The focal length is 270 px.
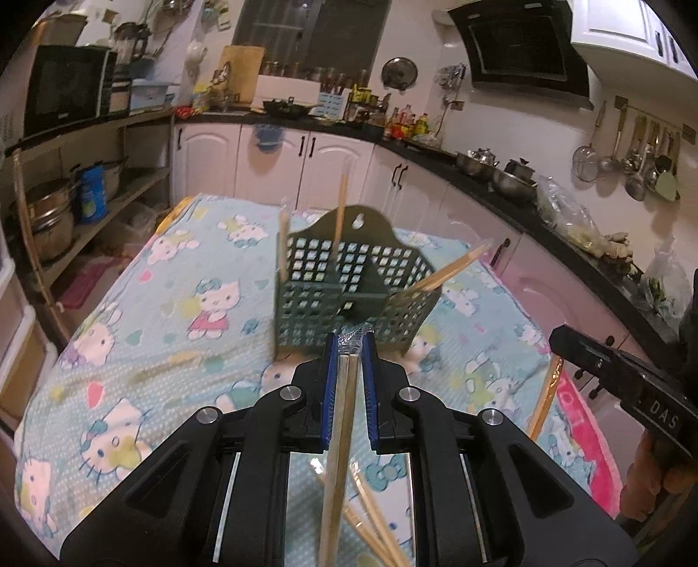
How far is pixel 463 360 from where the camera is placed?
347 millimetres

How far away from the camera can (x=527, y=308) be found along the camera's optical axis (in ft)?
1.881

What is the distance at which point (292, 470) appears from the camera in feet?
0.624

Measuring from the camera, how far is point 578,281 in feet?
1.418

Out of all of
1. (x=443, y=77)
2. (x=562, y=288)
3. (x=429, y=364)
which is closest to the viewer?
(x=429, y=364)

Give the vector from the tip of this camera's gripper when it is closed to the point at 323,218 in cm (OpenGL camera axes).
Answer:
(-2.6, 9.9, -15.5)

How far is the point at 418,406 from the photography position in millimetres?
71

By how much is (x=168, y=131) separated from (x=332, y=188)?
1.113m

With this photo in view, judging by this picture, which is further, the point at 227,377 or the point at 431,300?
the point at 431,300

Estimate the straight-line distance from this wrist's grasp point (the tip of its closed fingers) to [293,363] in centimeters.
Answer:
18.3

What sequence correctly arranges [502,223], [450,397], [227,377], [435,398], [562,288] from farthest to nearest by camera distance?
[502,223] → [562,288] → [450,397] → [227,377] → [435,398]

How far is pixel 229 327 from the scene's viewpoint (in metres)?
0.307

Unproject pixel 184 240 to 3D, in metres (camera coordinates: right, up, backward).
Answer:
(-0.304, 0.069, -0.430)

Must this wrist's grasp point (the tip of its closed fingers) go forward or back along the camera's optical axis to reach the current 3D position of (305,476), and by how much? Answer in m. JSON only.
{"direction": "forward", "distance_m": 0.058}

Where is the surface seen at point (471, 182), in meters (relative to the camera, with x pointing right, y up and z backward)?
(0.401, 0.313, -0.775)

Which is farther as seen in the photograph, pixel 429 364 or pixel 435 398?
pixel 429 364

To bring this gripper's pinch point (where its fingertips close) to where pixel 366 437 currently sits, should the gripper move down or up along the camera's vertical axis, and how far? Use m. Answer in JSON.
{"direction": "down", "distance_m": 0.123}

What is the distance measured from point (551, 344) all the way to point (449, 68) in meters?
2.293

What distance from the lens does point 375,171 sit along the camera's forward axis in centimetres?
152.7

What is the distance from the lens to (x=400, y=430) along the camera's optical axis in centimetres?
6.6

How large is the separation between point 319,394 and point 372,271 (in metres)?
0.236

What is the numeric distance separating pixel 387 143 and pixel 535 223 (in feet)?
3.479

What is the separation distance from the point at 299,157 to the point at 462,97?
124.2 centimetres

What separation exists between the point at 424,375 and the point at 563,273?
451 millimetres

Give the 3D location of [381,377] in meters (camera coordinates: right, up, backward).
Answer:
(0.011, -0.034, -0.086)

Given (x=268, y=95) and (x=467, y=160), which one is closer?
(x=467, y=160)

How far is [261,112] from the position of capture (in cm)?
142.0
